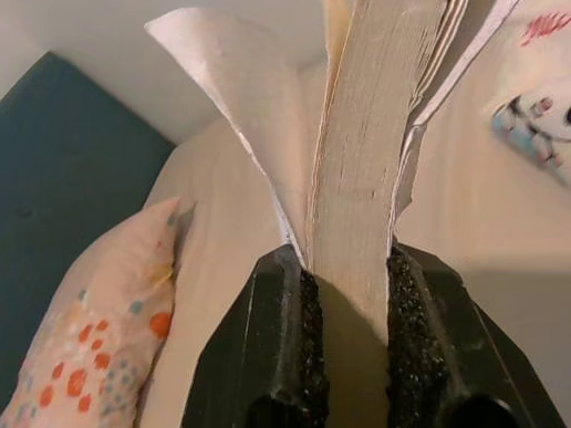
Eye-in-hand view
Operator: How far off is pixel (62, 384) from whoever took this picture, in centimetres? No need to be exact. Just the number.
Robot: 78
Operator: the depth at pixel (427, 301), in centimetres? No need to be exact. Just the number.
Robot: 7
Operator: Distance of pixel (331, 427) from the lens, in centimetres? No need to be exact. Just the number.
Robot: 7
